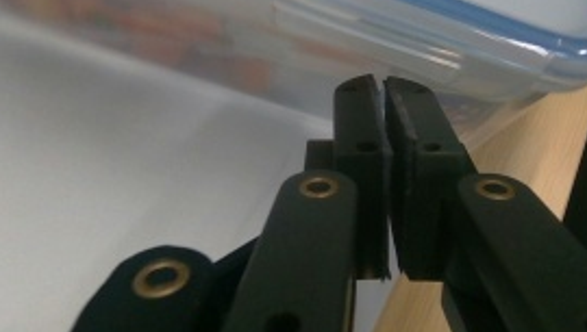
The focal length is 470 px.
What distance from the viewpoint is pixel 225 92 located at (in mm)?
204

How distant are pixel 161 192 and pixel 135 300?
0.13m

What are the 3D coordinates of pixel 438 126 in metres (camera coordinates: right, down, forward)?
(0.028, -0.008, 0.090)

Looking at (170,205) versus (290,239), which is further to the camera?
(170,205)

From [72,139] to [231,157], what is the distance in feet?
0.20

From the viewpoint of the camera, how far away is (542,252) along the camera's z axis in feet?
0.20

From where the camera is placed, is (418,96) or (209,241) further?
(209,241)

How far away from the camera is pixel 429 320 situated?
14.7cm

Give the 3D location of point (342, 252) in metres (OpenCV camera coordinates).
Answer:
(0.007, 0.012, 0.065)

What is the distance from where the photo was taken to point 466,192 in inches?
2.90

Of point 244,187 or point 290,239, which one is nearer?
point 290,239

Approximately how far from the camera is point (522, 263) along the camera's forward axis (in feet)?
0.19

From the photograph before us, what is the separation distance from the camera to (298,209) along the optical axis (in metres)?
0.07

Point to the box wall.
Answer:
(214, 31)

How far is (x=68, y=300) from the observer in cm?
17.8

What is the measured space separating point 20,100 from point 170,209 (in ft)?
0.24

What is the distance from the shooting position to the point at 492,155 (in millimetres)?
179

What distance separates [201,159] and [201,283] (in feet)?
0.45
